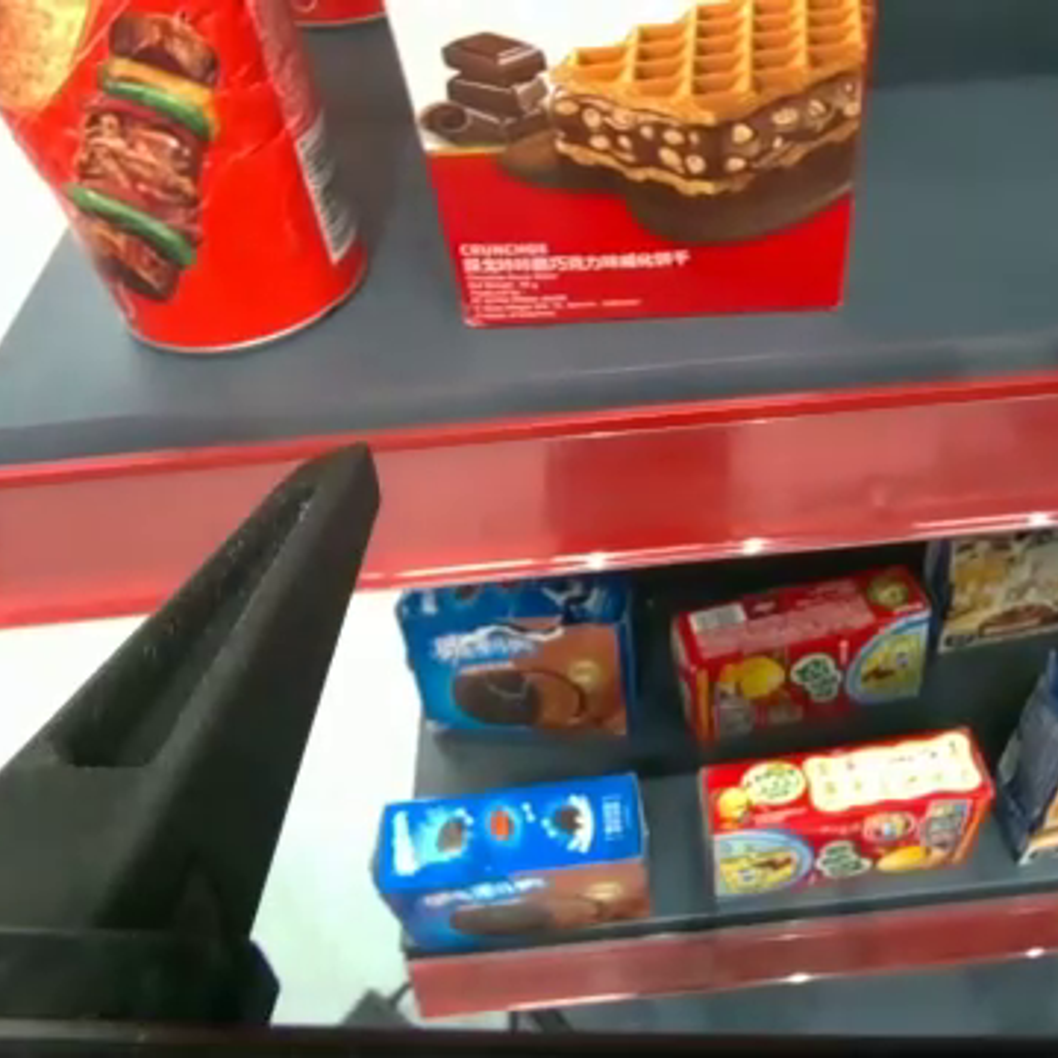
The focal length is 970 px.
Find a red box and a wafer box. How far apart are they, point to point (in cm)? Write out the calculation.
Red box: at (821, 818), depth ≈ 48.2 cm
Wafer box: at (636, 121), depth ≈ 20.1 cm
Offset in the image plane ≈ 24.1 cm
Depth offset = 48.2 - 20.1 = 28.1 cm
Straight-line distance = √(offset in the image plane² + depth offset²) = √(24.1² + 28.1²) = 37.0 cm
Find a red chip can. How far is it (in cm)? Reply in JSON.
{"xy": [154, 98], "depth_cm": 19.8}
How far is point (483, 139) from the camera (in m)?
0.204
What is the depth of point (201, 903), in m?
0.083
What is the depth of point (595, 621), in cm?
54.6
